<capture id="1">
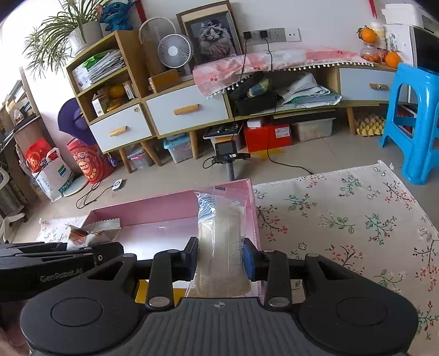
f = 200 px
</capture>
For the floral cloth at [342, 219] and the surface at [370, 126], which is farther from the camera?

the surface at [370, 126]

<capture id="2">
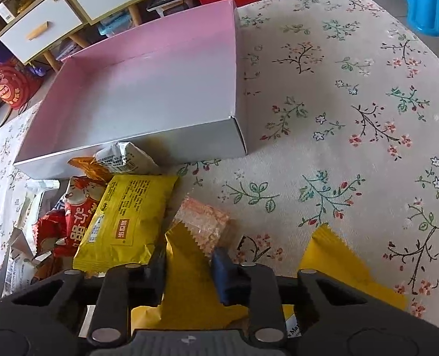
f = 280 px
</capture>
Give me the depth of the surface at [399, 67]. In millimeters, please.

~222 millimetres

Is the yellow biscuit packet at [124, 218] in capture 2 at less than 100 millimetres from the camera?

no

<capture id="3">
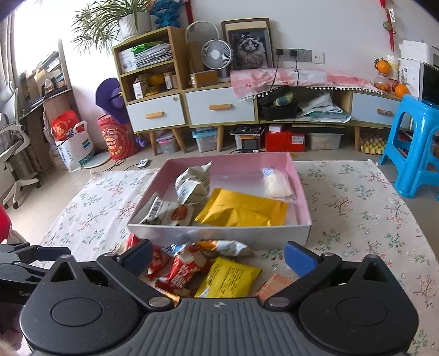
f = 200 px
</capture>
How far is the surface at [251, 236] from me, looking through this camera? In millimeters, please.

~249 millimetres

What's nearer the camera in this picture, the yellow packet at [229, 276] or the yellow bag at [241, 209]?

the yellow packet

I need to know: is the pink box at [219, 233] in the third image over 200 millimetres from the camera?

yes

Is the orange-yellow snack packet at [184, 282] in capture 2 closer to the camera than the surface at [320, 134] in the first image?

yes

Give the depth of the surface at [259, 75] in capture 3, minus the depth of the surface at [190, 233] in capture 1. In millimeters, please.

677 millimetres

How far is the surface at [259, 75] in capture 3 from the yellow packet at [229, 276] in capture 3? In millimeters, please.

~1035 millimetres

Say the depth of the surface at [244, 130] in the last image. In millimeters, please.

~1119 millimetres

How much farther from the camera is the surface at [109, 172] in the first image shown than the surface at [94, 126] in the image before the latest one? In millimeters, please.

968 millimetres

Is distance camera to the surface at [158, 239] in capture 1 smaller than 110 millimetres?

no

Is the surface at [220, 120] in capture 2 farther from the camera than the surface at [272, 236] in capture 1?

no

